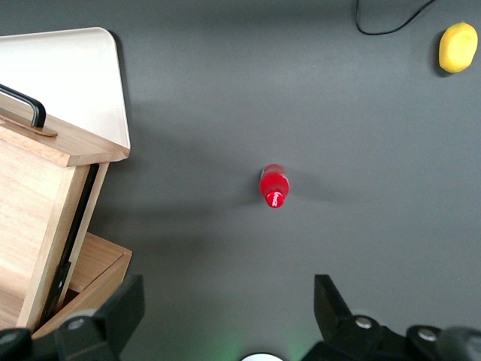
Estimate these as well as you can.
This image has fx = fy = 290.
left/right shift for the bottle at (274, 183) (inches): 2.2 right
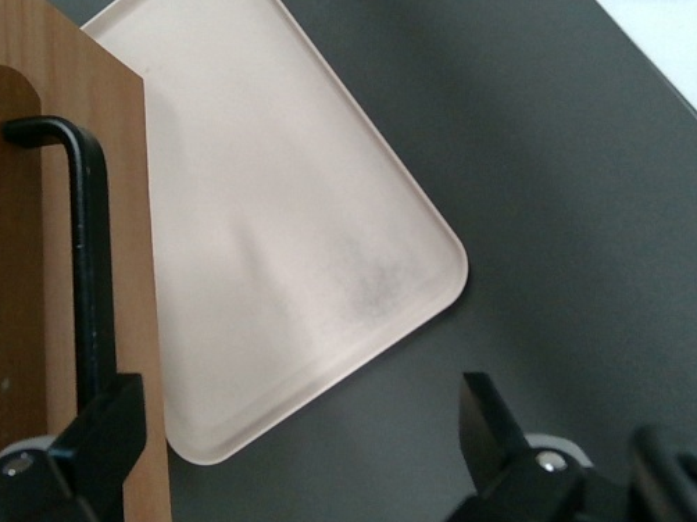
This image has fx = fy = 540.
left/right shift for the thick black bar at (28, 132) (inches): 3.7 left
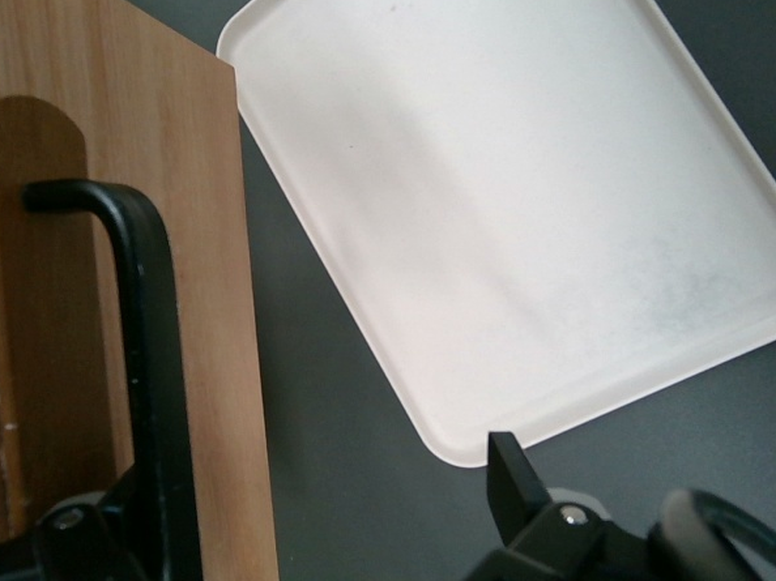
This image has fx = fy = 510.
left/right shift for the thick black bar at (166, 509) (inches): 1.3 left
